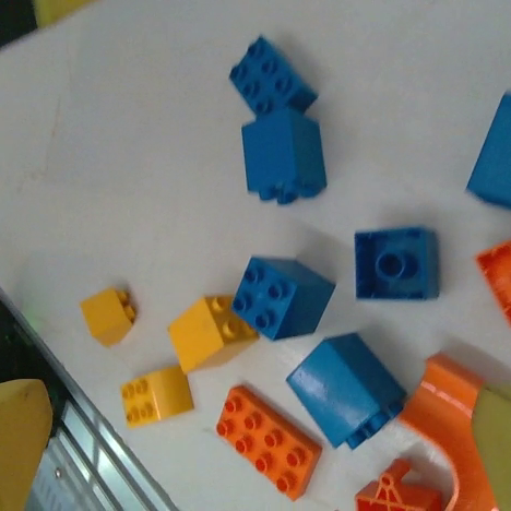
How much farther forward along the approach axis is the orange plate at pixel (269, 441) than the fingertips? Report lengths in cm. 9.5 cm
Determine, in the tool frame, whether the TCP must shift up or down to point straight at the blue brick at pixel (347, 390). Down
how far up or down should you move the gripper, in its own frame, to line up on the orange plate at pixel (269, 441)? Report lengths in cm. Down by 13.0 cm
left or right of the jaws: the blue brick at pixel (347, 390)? Right
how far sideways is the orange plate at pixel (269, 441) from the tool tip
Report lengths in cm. Right by 0.5 cm
